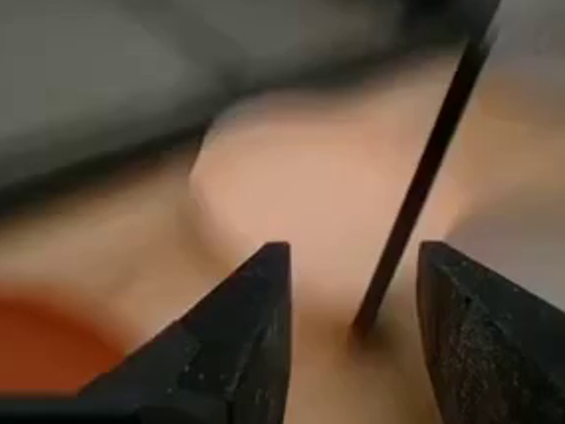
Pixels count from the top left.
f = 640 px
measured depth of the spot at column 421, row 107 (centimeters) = 54.4
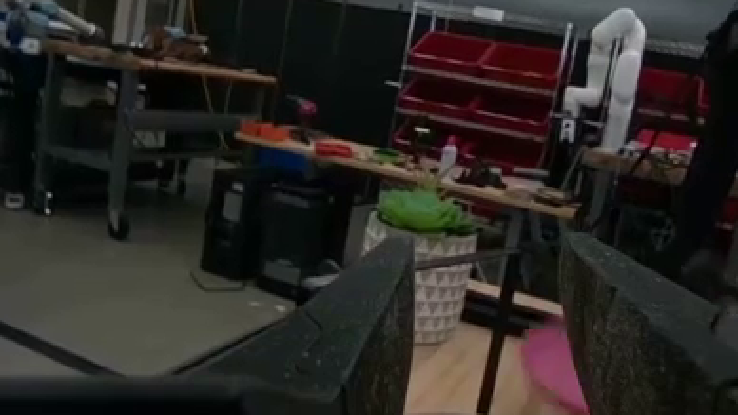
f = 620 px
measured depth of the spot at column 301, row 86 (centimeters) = 431.6
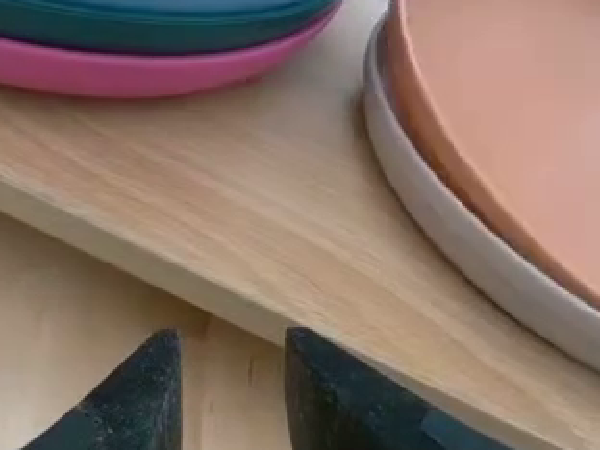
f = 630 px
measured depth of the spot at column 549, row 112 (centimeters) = 22.1
